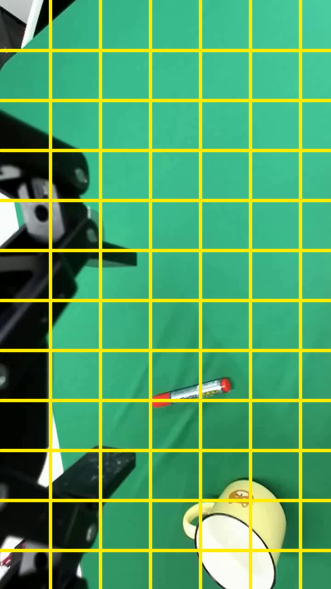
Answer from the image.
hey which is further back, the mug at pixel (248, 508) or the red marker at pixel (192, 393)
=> the red marker
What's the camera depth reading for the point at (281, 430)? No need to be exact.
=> 43 cm
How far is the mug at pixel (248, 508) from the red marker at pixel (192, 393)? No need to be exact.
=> 15 cm
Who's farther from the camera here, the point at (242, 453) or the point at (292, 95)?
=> the point at (242, 453)
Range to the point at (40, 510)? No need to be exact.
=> 8 cm
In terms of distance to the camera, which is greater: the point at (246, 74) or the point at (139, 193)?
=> the point at (139, 193)
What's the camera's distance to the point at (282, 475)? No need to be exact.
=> 43 cm
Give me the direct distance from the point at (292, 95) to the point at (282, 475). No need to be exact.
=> 46 cm
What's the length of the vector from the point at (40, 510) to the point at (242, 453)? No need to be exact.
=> 43 cm
